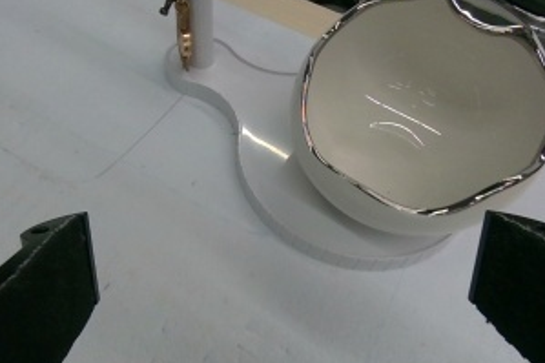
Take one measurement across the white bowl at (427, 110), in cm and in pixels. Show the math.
Real size ≈ 12.7 cm
Opposite edges: (332, 202), (513, 21)
Size in the image = √((513 − 332)² + (202 − 21)²) = 256 px
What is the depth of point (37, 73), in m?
0.317
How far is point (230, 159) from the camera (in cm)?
28.3
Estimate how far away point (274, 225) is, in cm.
25.0
